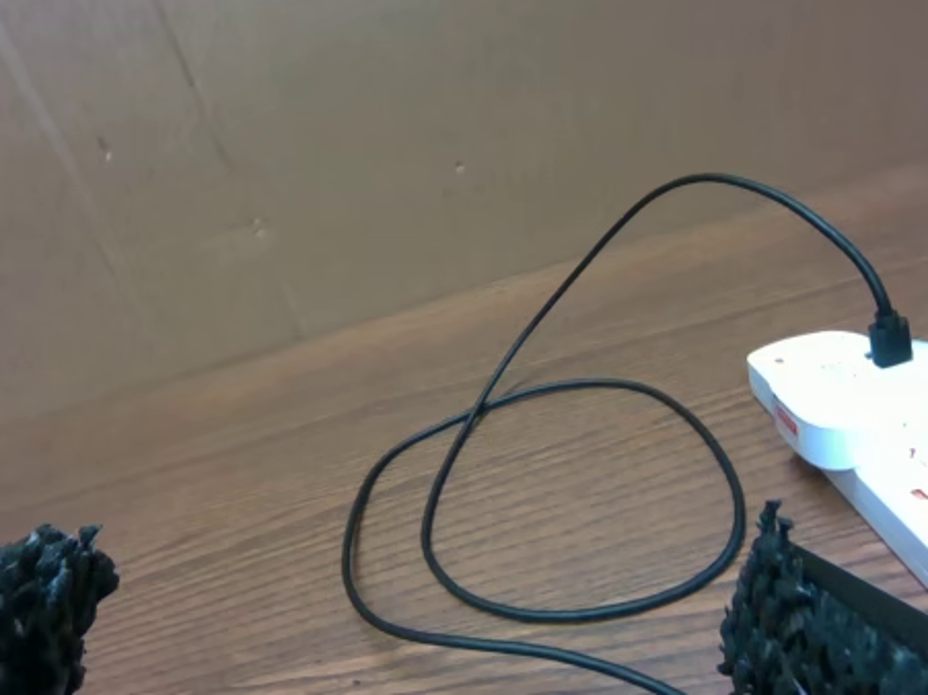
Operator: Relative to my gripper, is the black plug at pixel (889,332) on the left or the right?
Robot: Right
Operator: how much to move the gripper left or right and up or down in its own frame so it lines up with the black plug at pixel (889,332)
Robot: 18.5 cm to the right and 4.1 cm down
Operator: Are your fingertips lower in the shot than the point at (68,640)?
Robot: No
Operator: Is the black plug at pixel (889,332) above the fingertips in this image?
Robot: Yes
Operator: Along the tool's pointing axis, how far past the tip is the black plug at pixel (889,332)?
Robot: 16.6 cm
